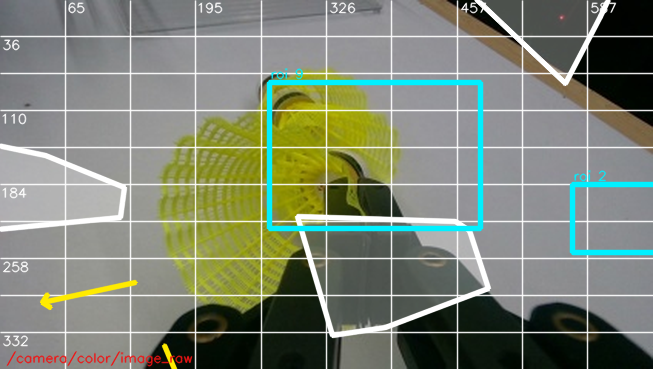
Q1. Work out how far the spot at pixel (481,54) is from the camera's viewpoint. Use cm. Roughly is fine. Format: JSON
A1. {"answer_cm": 33}

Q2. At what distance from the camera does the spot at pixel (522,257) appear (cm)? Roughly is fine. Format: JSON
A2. {"answer_cm": 18}

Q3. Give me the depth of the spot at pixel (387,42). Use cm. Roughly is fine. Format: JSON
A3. {"answer_cm": 32}

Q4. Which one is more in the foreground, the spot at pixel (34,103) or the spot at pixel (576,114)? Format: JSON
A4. {"answer": "spot at pixel (34,103)"}

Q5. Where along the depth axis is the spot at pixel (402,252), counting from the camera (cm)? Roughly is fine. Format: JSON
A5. {"answer_cm": 8}

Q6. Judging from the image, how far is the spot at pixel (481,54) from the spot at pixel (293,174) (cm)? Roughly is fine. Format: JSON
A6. {"answer_cm": 28}

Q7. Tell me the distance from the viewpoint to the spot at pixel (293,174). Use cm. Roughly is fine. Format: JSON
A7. {"answer_cm": 15}

